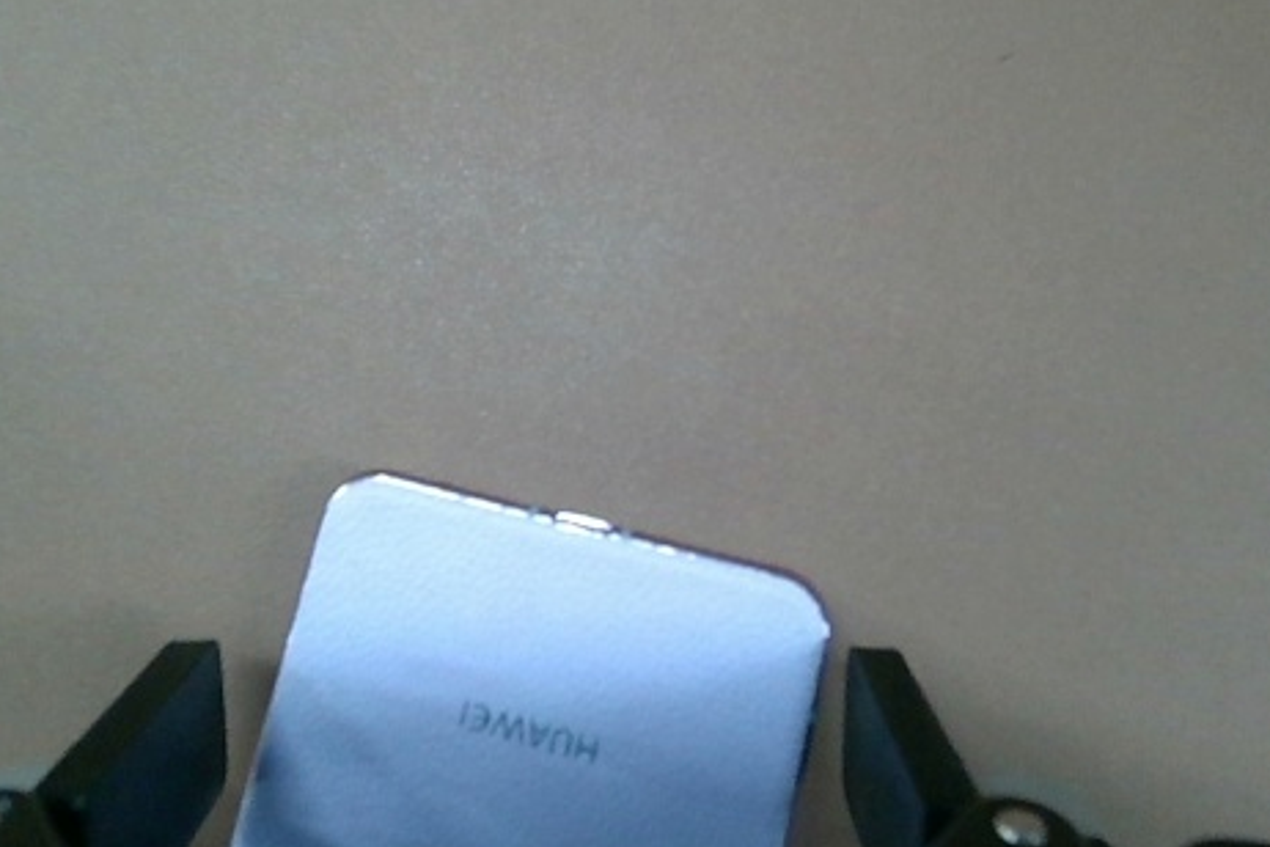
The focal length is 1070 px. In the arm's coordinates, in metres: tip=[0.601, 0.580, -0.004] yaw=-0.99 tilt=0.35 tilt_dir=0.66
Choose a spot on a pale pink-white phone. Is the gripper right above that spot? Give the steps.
Pale pink-white phone: at (529, 752)
Where the gripper would land: (544, 674)
Error right in the image ≈ -0.001 m
Error up in the image ≈ -0.009 m
Image right, in the arm's axes = (cos(yaw), sin(yaw)) = (cos(-0.99), sin(-0.99)) = (0.549, -0.836)
Image up, in the arm's axes = (-sin(yaw), cos(yaw)) = (0.836, 0.549)
Move = error right × image right + error up × image up = -0.001 × (0.549, -0.836) + (-0.009) × (0.836, 0.549) = (-0.008, -0.004) m
Target = tip + move = (0.601, 0.580) + (-0.008, -0.004) = (0.593, 0.576) m
Length of the move = √((-0.008)² + (-0.004)²) = 0.009 m
Lined up (within 0.02 m)? 0.009 < 0.02, so yes
